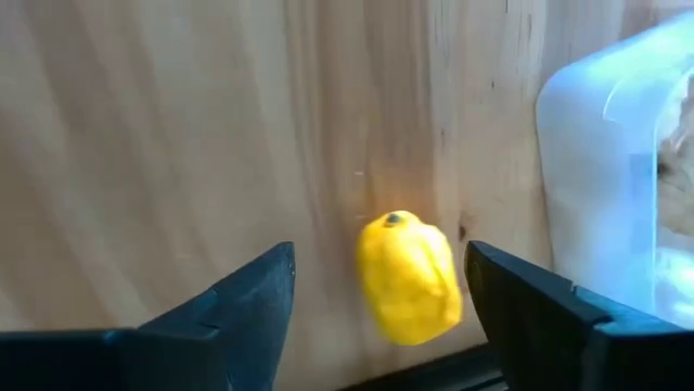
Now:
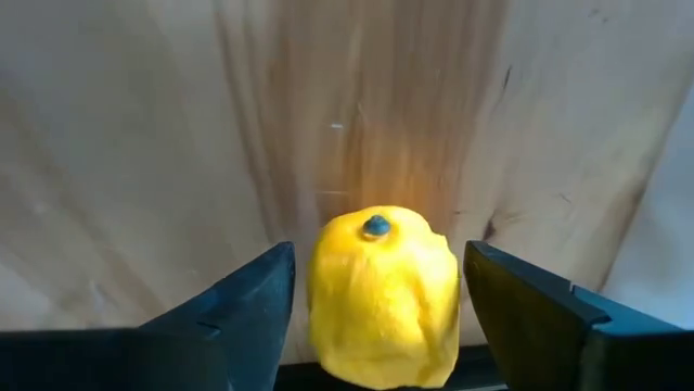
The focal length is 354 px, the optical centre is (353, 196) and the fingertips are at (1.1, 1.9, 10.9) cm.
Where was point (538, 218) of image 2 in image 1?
[489, 218]
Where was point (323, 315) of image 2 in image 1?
[374, 281]
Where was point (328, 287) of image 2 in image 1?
[372, 259]
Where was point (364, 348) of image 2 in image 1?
[404, 293]
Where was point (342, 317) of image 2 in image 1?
[385, 274]
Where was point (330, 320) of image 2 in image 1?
[379, 278]
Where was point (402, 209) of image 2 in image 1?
[405, 211]
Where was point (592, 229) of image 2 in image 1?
[526, 221]
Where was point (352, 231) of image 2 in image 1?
[379, 224]
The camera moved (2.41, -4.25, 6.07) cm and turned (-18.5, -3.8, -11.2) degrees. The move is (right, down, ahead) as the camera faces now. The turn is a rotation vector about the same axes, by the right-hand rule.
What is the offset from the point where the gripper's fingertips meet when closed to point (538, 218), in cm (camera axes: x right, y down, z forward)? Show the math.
In image 1: (489, 218)
Lens distortion: small
Corrected for the turn = (489, 218) rotated by (18.5, 3.8, 11.2) degrees = (524, 132)
Shift in y = 132 - 218 = -86 px
Pixels from centre = 132 - 196 = -64 px
Depth = (focal length * move down - pixels from centre * move ahead) / shift = (354 * (-4.25) - (-64) * 6.07) / (-86) = (-1504.5 - (-388.48)) / (-86) = -1116.02 / (-86) = 13.0 cm
Right of the camera = (x - centre x) * depth / focal length = (538 - 353) * 13.0 / 354 = 6.8 cm
Down from the camera = (y - centre y) * depth / focal length = (218 - 196) * 13.0 / 354 = 0.8 cm
From the fingertips = (right, down, depth) - fingertips = (6.8, 0.8, 13.0) - (1.1, 1.9, 10.9) = (5.7, -1.1, 2.1) cm
Between the fingers? no
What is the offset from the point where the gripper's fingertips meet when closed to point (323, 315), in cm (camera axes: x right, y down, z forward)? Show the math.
In image 1: (374, 281)
Lens distortion: small
Corrected for the turn = (374, 281) rotated by (18.5, 3.8, 11.2) degrees = (391, 171)
Shift in y = 171 - 315 = -144 px
Pixels from centre = 171 - 196 = -25 px
Depth = (focal length * move down - pixels from centre * move ahead) / shift = (354 * (-4.25) - (-25) * 6.07) / (-144) = (-1504.5 - (-151.75)) / (-144) = -1352.75 / (-144) = 9.4 cm
Right of the camera = (x - centre x) * depth / focal length = (323 - 353) * 9.4 / 354 = -0.8 cm
Down from the camera = (y - centre y) * depth / focal length = (315 - 196) * 9.4 / 354 = 3.2 cm
From the fingertips = (right, down, depth) - fingertips = (-0.8, 3.2, 9.4) - (1.1, 1.9, 10.9) = (-1.9, 1.3, -1.5) cm
Between the fingers? yes
